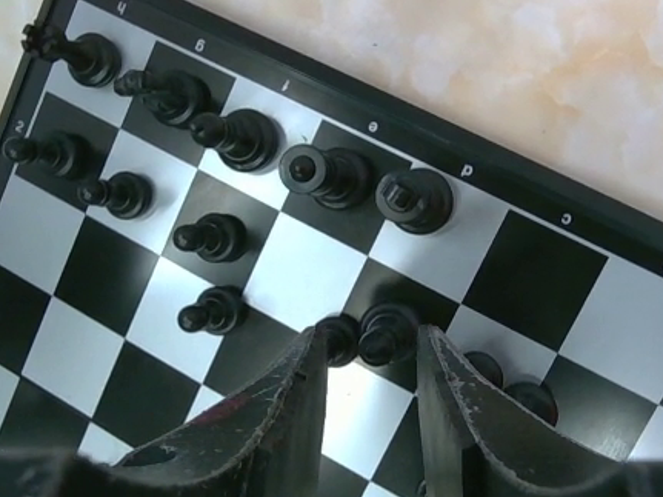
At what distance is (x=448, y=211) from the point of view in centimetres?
17.5

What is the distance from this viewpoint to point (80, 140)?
0.697 ft

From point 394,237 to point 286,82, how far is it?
5.9 centimetres

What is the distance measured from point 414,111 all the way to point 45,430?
16.9cm

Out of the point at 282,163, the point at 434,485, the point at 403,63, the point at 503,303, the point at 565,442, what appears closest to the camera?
the point at 565,442

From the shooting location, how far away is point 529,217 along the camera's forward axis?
0.171 meters

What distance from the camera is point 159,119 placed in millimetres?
196

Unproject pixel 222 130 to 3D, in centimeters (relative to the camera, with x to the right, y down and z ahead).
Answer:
(-2.9, -3.2, 16.5)

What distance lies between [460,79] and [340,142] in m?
0.045

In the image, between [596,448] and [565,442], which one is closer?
[565,442]

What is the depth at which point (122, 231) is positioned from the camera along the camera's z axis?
20.9 cm

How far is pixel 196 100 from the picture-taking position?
0.634 ft

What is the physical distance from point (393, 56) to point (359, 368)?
0.334 feet

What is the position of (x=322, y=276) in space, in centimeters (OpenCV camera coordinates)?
(-0.3, 0.9, 19.0)

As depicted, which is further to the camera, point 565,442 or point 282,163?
point 282,163

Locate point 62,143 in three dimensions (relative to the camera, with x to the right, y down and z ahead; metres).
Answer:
(-0.088, -0.034, 0.207)

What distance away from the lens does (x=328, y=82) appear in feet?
0.615

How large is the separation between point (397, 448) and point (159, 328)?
8.8cm

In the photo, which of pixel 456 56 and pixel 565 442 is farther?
pixel 456 56

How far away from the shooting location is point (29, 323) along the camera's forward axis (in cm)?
22.1

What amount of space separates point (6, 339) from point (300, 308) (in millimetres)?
112

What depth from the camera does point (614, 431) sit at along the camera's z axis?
0.167 meters

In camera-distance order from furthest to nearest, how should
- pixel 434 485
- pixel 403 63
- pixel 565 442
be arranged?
pixel 403 63 > pixel 434 485 > pixel 565 442
